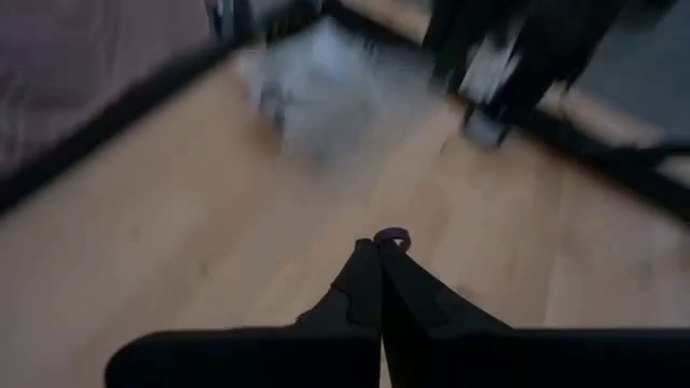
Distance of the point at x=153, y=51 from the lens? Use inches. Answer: It's roughly 43.0 in from the lens.
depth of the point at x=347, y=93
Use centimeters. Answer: It's roughly 43.3 cm from the lens.
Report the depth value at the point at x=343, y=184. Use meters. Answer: 0.392 m or so.
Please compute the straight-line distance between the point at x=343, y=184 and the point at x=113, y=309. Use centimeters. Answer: Around 23.9 cm.
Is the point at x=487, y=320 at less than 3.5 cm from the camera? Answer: No
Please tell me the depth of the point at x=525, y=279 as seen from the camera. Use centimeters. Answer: It's about 38.2 cm away.
